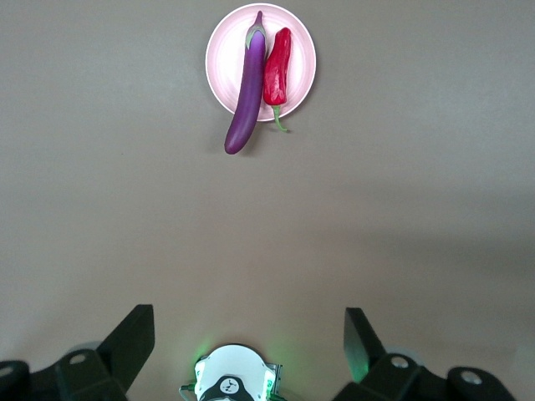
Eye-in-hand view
the purple eggplant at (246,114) left/right of gripper ... left
remaining fingertip advance to the purple eggplant ... 16.0 in
Vertical end effector aim correction toward the purple eggplant (wrist cam) ... up
